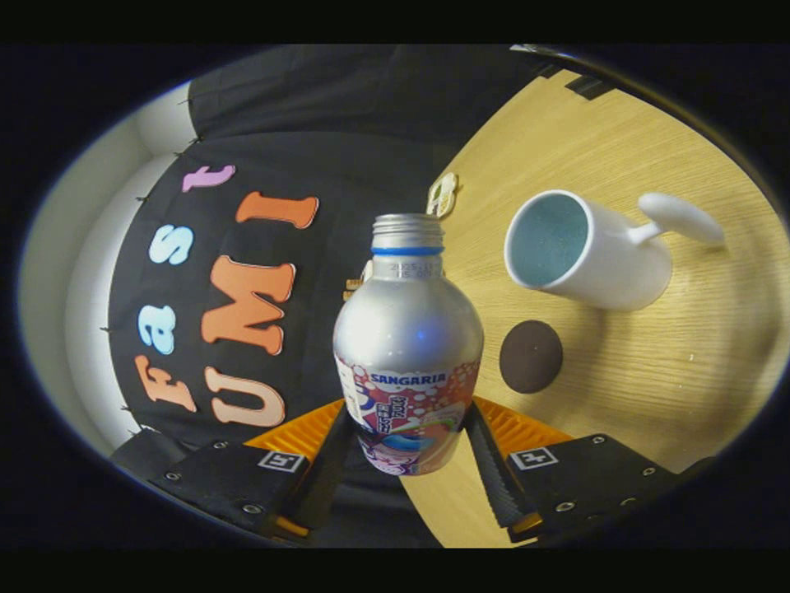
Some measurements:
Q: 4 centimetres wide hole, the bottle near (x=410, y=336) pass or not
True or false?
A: False
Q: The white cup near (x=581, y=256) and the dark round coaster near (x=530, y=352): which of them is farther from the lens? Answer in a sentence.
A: Checking the white cup near (x=581, y=256) against the dark round coaster near (x=530, y=352), the farther from the camera turns out to be the dark round coaster.
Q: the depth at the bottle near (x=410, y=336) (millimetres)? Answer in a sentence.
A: The distance from the camera to the bottle near (x=410, y=336) is 90 millimetres.
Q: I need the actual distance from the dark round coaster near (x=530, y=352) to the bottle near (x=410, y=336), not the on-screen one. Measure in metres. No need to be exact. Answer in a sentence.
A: The Euclidean distance from the dark round coaster near (x=530, y=352) to the bottle near (x=410, y=336) measures 0.18 metres.
